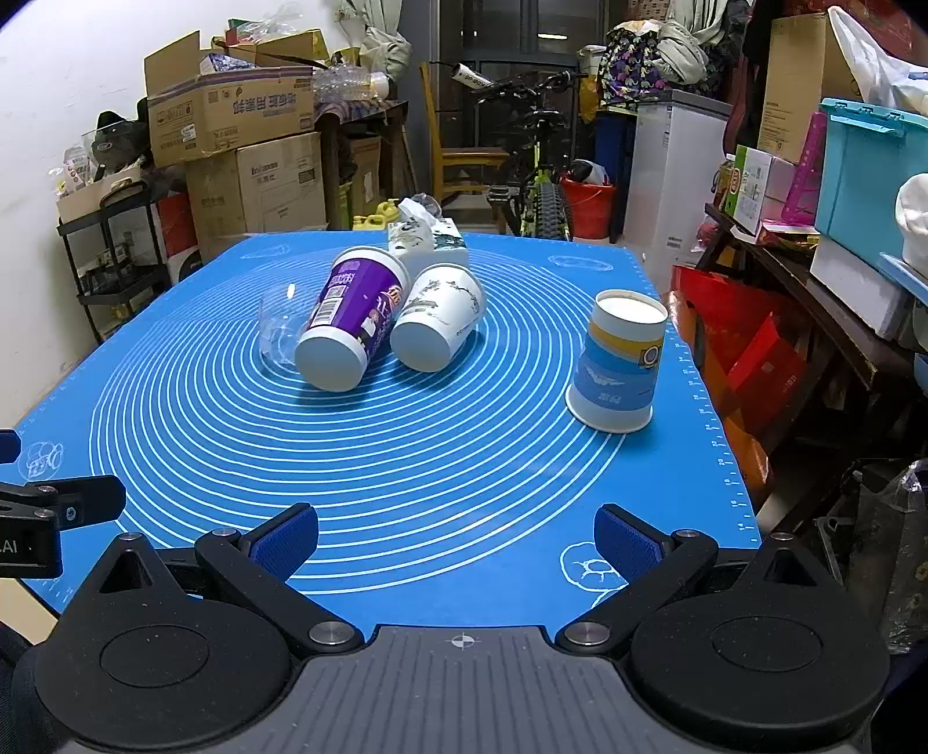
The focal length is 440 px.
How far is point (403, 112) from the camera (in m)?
1.65
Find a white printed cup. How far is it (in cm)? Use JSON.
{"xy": [438, 331], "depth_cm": 30.9}
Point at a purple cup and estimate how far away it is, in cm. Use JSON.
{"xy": [348, 319], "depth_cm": 30.2}
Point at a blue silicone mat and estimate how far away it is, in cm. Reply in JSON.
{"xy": [406, 464], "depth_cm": 26.4}
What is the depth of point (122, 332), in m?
0.41
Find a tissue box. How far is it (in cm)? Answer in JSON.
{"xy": [429, 238], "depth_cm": 44.5}
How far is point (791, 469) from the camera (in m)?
0.60
